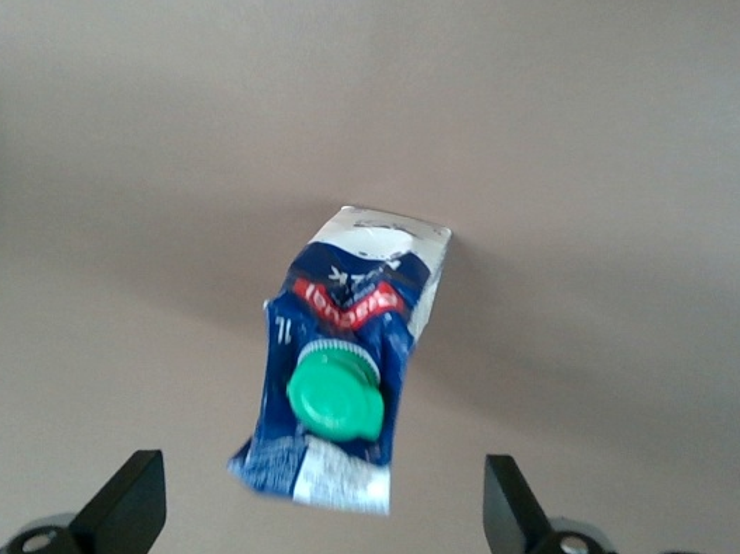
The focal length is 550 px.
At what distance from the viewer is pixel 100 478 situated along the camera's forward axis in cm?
47.6

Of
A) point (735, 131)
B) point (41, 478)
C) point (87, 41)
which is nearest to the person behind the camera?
point (735, 131)

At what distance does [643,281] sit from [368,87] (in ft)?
0.701

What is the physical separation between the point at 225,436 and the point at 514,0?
0.375 metres

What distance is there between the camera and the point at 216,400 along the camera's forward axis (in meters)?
0.430

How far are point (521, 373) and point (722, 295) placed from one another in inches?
5.30

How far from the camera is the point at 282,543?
46.2 cm

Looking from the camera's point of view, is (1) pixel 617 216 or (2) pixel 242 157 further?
(2) pixel 242 157

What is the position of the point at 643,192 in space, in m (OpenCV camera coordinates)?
(0.167, -0.052, 0.331)

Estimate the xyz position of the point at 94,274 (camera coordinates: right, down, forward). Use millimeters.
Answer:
(-212, -2, 414)

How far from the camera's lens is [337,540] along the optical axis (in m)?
0.451

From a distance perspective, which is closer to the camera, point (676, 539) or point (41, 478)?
point (676, 539)

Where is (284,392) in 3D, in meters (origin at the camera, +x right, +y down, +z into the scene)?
(-0.031, 0.041, 0.195)

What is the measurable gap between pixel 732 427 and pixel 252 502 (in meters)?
0.365

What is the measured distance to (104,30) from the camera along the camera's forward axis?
1.170ft

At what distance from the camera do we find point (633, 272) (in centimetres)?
34.6

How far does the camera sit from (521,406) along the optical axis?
1.267 feet

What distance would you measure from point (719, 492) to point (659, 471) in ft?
0.141

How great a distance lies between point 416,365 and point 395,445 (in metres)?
0.070

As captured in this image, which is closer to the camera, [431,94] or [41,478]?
[431,94]

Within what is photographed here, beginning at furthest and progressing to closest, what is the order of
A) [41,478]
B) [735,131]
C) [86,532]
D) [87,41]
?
1. [41,478]
2. [87,41]
3. [735,131]
4. [86,532]

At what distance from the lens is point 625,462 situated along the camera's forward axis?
0.386 m

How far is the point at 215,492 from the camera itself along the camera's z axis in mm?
458
